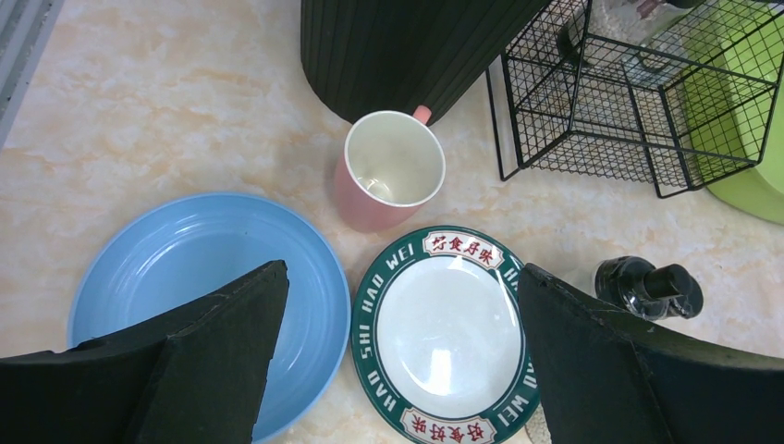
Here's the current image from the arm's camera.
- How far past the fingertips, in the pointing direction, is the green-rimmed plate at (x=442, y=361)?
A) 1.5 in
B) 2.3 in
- B
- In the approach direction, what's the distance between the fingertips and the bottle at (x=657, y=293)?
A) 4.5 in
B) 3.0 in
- B
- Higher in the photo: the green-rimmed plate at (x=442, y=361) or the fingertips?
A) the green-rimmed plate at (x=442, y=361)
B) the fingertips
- B
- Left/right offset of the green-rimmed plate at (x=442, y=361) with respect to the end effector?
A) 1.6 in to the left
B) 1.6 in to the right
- B
